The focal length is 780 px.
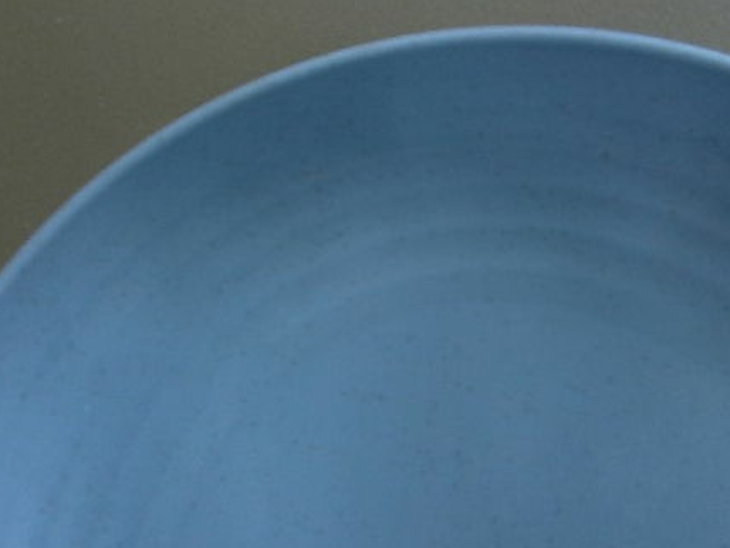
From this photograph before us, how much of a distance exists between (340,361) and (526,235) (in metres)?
0.043

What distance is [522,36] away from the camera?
0.419 ft

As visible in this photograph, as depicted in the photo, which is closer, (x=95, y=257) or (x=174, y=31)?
(x=95, y=257)

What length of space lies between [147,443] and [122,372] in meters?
0.015

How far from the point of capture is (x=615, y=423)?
0.149m

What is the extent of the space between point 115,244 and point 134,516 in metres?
0.052

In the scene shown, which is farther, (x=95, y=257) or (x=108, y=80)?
(x=108, y=80)

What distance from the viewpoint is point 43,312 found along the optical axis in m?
0.137

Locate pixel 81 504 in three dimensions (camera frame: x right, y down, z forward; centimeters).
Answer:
(-5.3, 4.3, 14.7)

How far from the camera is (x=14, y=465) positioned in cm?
14.2

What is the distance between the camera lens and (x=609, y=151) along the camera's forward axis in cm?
14.0

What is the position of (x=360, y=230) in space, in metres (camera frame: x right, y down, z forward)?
(-0.001, -0.008, 0.148)

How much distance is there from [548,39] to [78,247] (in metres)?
0.087

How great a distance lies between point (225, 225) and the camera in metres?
0.143

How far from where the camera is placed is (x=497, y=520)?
0.490 ft

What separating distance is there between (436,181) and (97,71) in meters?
0.080

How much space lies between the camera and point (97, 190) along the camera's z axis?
0.435 ft

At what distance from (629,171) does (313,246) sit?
0.060 meters

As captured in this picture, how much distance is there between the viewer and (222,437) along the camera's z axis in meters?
0.153

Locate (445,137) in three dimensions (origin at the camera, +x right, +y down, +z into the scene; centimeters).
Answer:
(1.4, -2.4, 14.0)
